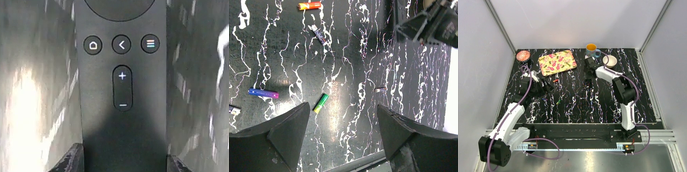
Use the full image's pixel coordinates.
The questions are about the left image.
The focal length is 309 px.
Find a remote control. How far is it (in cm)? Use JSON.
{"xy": [122, 82], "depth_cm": 12.8}
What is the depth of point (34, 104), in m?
0.15
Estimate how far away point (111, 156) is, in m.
0.14
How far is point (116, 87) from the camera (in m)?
0.13
